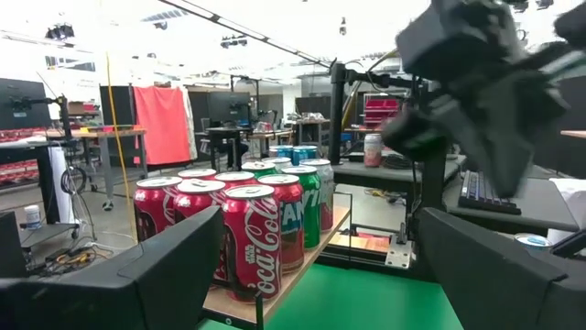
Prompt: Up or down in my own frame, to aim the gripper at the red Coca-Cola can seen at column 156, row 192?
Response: In the gripper's frame, the vertical direction toward the red Coca-Cola can seen at column 156, row 192 is down.

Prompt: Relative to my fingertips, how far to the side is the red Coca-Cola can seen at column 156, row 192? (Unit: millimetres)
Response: It comes to 178 millimetres to the left.

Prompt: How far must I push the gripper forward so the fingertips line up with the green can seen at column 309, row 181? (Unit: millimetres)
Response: About 296 millimetres.

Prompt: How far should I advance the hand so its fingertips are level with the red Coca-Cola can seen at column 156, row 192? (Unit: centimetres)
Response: The red Coca-Cola can seen at column 156, row 192 is 22.5 centimetres ahead.

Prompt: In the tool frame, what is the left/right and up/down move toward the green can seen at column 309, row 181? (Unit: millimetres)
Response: The alignment correction needed for the green can seen at column 309, row 181 in the gripper's own frame is 9 millimetres to the right and 109 millimetres down.

